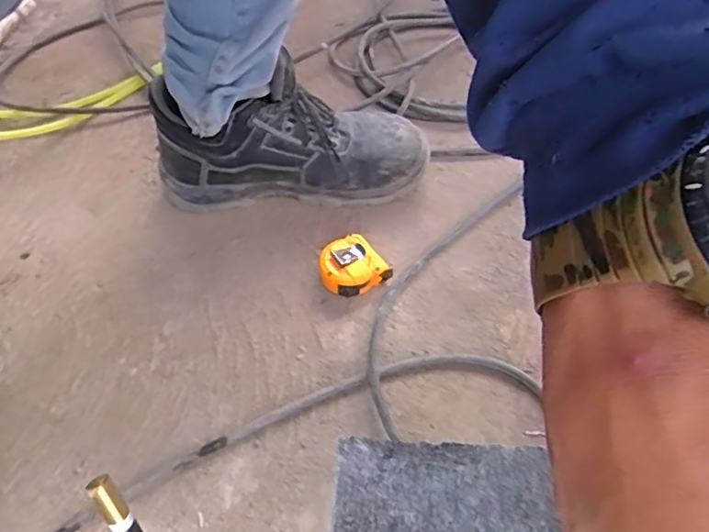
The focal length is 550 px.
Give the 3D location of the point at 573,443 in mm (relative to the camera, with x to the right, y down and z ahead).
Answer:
(58, 47, 146)

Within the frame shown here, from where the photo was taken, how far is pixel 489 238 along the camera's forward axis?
0.58m

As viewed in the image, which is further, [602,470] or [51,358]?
[51,358]

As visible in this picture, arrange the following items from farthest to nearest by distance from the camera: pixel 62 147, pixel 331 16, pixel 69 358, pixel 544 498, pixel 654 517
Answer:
1. pixel 331 16
2. pixel 62 147
3. pixel 69 358
4. pixel 544 498
5. pixel 654 517

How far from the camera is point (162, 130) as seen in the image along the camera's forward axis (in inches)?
20.63

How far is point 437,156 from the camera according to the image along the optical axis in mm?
656

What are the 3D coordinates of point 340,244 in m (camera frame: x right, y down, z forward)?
(-0.014, -0.021, 0.549)

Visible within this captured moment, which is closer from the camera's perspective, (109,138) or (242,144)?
(242,144)

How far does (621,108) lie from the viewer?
0.14 meters

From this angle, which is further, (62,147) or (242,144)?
(62,147)

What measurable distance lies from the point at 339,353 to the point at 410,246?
14.2 centimetres

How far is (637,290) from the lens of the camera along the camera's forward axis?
5.43 inches

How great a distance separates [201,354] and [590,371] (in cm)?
42.4

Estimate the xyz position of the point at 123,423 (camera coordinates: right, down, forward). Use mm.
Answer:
(-198, 135, 473)

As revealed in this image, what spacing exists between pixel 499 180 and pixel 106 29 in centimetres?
59.8

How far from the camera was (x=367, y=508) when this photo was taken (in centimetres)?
22.1

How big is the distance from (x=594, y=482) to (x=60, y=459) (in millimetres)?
446

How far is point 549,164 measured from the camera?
0.500ft

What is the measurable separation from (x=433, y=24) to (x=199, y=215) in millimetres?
464

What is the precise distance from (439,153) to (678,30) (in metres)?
0.54

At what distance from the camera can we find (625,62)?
13.0cm

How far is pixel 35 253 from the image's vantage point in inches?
22.86

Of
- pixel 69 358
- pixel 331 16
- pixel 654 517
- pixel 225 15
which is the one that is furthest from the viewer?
pixel 331 16
